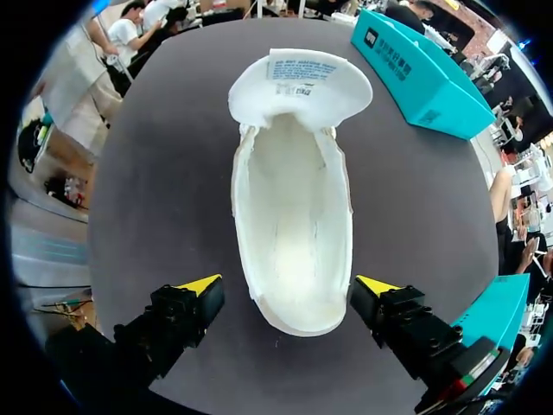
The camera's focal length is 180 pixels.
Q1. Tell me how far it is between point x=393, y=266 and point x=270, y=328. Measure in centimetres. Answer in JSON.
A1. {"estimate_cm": 17.9}

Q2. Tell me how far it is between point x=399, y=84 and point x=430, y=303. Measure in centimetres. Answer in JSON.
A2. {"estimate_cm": 41.8}

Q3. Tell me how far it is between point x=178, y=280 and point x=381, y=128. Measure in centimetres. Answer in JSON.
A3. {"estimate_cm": 38.4}

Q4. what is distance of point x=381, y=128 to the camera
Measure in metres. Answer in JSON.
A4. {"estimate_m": 0.261}

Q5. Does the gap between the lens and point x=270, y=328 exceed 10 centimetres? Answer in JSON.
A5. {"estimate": true}

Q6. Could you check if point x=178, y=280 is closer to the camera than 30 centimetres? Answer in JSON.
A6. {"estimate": true}

